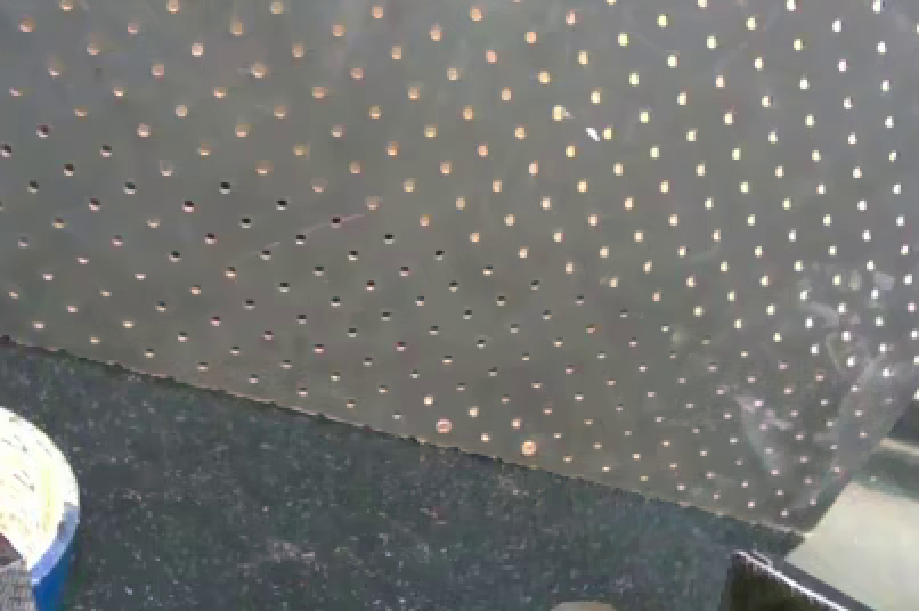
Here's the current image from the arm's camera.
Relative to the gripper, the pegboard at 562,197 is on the right.
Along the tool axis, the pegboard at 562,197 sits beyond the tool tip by 25.9 centimetres.
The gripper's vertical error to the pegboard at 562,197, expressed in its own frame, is 3.1 centimetres down.
